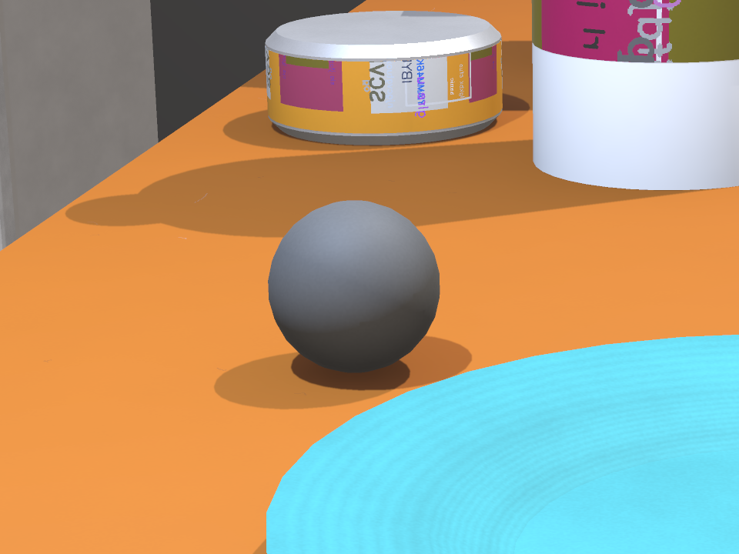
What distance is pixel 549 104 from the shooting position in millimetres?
674

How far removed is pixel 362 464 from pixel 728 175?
29.0 cm

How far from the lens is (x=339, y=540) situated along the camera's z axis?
363mm

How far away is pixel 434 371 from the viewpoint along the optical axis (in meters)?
0.491

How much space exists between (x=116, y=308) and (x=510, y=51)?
395 millimetres

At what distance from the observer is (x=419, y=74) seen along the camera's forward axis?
2.369 ft

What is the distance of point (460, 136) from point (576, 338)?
23.9 centimetres

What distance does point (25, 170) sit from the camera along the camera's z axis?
3.228 metres

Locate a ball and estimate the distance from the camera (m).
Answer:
(354, 286), 0.469 m

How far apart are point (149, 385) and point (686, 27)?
236mm

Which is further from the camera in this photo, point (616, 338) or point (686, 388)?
point (616, 338)

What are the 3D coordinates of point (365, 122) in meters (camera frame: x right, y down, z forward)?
(-0.001, -0.053, 0.726)

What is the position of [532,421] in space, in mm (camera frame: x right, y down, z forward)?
(33, 29, 424)

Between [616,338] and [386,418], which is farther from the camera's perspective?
[616,338]

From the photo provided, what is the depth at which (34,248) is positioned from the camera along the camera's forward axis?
24.00 inches

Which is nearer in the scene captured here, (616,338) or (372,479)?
(372,479)

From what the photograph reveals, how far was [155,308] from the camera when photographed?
0.547m

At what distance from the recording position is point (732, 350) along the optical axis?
456 mm
